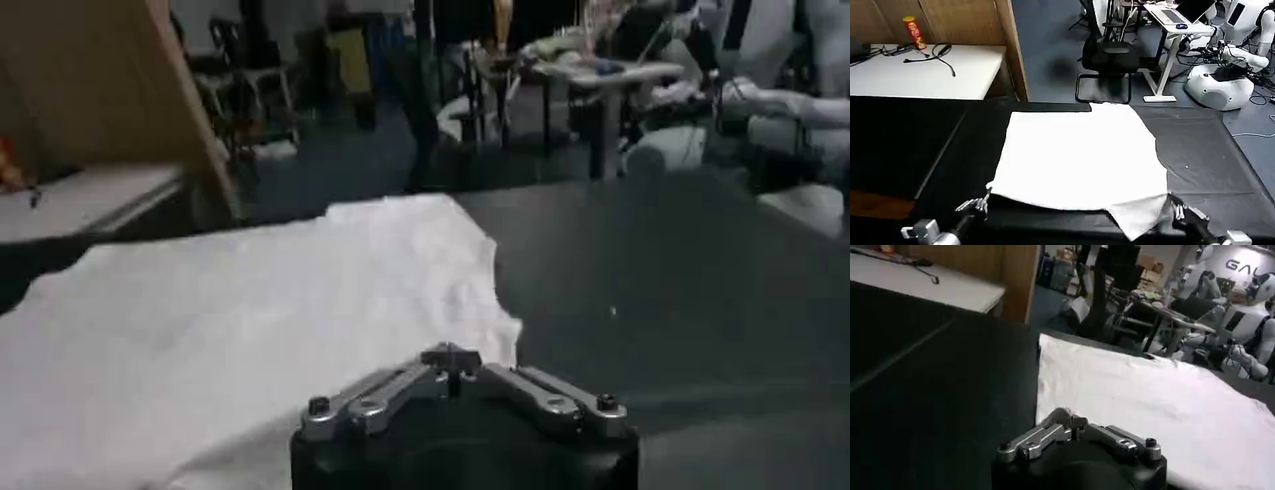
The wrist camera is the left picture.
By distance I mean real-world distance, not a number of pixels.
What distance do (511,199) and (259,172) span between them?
4065 mm

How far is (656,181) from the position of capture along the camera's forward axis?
0.649 metres

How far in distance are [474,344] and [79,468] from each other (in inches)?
11.81

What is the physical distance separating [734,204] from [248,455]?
2.019ft

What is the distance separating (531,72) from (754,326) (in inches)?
78.92

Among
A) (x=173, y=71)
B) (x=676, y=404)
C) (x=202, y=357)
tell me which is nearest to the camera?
(x=676, y=404)

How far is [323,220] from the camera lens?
2.231 ft

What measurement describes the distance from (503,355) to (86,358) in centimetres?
39.4

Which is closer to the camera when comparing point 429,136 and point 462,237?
point 462,237

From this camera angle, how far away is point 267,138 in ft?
16.275

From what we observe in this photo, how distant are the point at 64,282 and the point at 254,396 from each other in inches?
17.10

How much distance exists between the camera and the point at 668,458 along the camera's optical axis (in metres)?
0.266

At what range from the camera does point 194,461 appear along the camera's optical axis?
288 mm

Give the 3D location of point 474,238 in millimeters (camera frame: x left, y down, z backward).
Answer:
(-59, -14, -551)

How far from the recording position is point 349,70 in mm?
6689

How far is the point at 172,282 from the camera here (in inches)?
21.70

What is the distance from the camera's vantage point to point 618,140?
5.667 ft

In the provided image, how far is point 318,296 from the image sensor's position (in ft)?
1.577

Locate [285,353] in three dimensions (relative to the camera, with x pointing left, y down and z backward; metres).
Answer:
(0.131, 0.094, -0.395)

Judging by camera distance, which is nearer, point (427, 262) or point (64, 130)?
point (427, 262)

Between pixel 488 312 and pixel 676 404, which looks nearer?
pixel 676 404

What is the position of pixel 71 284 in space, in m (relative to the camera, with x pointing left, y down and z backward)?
(0.472, 0.045, -0.566)

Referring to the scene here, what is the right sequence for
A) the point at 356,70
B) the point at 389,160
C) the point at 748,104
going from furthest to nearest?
1. the point at 356,70
2. the point at 389,160
3. the point at 748,104
